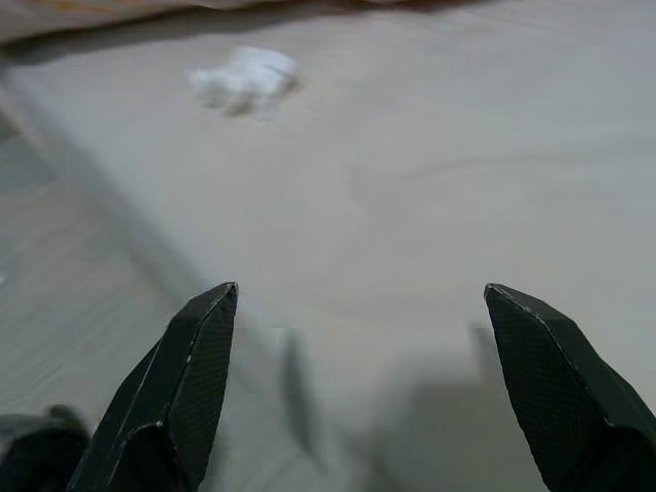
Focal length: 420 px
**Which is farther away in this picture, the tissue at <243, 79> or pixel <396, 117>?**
The tissue at <243, 79>.

